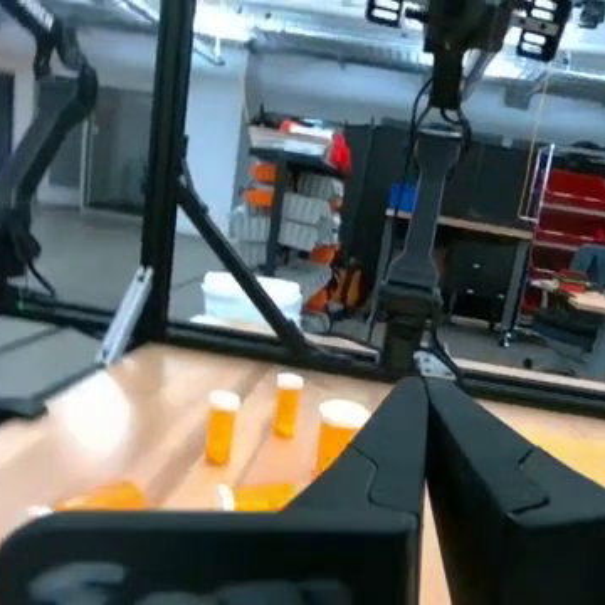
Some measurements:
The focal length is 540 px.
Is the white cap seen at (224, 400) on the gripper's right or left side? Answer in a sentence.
The side of the gripper that the white cap seen at (224, 400) is on is the left.
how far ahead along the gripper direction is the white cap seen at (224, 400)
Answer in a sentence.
Looking down the gripper's axis, the fingertips are behind the white cap seen at (224, 400) by 323 millimeters.
